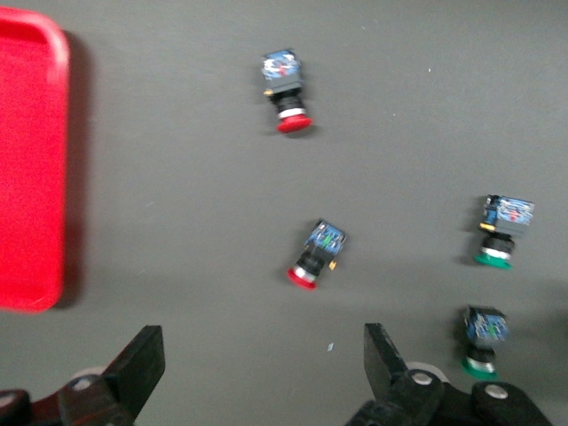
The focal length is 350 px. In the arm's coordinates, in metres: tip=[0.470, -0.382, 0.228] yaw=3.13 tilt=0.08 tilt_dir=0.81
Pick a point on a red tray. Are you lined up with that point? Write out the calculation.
Red tray: at (34, 51)
Going straight down, the gripper lands at: (288, 241)
Offset right in the picture ≈ -0.278 m
Offset up in the picture ≈ 0.219 m
Picture right, in the arm's axes = (cos(yaw), sin(yaw)) = (cos(3.13), sin(3.13)) = (-1.000, 0.012)
Picture up, in the arm's axes = (-sin(yaw), cos(yaw)) = (-0.012, -1.000)
Move = offset right · picture right + offset up · picture up = -0.278 · (-1.000, 0.012) + 0.219 · (-0.012, -1.000) = (0.275, -0.222) m
New position = tip + move = (0.470, -0.382) + (0.275, -0.222) = (0.745, -0.604) m
Length of the move = √(0.275² + (-0.222)²) = 0.353 m
Lined up (within 0.02 m)? 0.353 ≥ 0.02, so no
